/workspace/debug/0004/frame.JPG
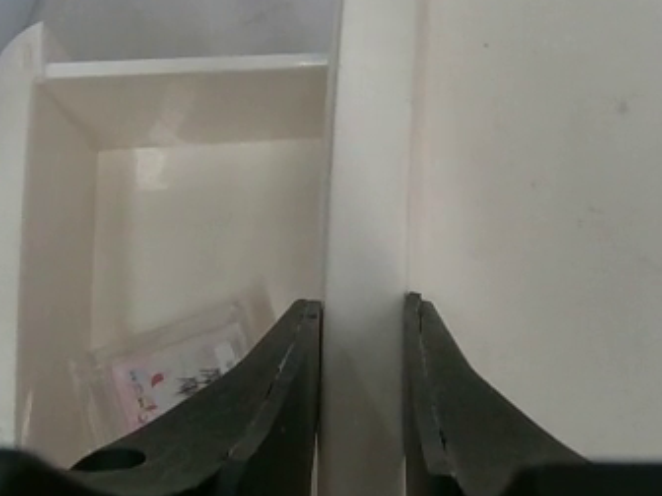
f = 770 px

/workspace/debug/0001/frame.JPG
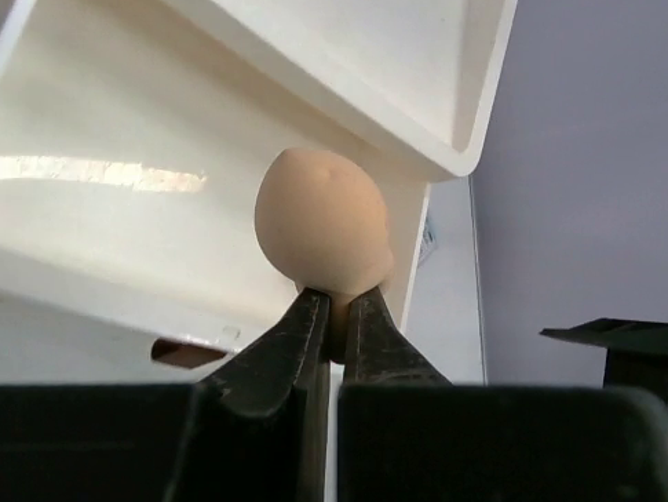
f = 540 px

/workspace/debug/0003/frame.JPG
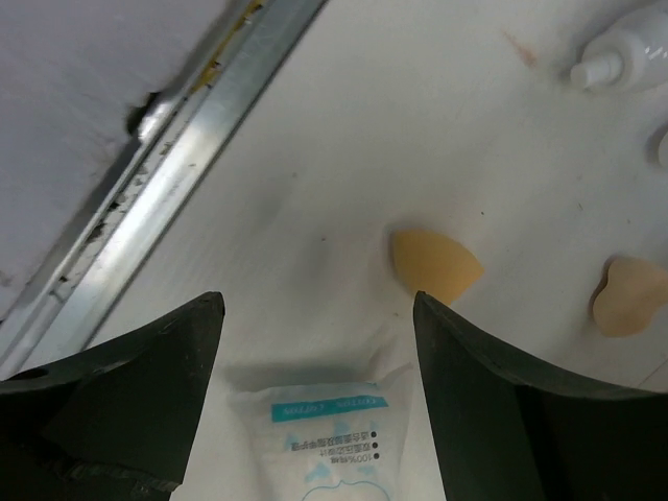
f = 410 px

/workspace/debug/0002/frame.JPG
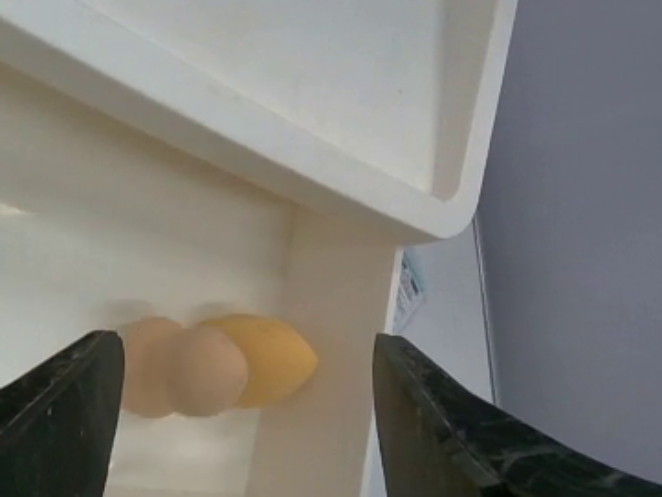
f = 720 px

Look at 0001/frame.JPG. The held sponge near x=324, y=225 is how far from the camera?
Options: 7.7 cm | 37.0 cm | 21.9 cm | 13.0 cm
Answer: 13.0 cm
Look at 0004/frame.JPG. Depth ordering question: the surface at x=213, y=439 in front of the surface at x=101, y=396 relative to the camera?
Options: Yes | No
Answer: Yes
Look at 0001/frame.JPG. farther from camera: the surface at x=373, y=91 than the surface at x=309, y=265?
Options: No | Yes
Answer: Yes
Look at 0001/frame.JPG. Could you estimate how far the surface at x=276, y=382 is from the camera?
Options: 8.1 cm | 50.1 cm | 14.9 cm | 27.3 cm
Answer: 8.1 cm
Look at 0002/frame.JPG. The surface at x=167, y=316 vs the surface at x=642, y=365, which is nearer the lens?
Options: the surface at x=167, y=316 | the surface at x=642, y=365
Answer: the surface at x=167, y=316
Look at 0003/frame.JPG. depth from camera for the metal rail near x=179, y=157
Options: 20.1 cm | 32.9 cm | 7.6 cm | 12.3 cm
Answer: 20.1 cm
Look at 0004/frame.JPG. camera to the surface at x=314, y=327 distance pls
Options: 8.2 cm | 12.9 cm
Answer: 12.9 cm
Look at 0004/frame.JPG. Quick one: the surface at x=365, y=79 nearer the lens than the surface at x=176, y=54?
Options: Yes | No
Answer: Yes
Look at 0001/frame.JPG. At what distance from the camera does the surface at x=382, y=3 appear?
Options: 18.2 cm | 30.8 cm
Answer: 30.8 cm
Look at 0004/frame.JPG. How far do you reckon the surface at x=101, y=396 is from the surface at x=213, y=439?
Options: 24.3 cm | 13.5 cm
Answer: 24.3 cm
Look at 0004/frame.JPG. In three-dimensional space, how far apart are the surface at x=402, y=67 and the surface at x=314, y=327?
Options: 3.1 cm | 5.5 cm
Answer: 5.5 cm
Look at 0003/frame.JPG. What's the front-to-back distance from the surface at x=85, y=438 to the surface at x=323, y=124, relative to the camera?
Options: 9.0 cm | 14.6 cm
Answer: 14.6 cm
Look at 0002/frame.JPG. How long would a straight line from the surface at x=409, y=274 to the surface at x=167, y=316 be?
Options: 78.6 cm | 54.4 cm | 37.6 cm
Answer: 37.6 cm
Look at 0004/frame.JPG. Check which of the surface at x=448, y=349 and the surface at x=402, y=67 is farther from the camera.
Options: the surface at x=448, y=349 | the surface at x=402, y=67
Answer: the surface at x=402, y=67
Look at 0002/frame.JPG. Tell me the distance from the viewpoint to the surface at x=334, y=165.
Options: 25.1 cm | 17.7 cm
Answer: 25.1 cm
